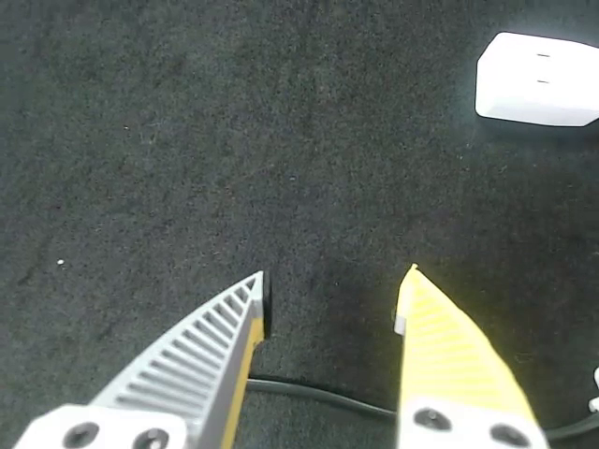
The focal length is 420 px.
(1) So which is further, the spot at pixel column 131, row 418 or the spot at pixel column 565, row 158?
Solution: The spot at pixel column 565, row 158 is further away.
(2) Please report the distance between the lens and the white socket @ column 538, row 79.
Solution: About 167 mm.
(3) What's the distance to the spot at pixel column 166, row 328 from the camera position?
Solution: That's 169 mm.
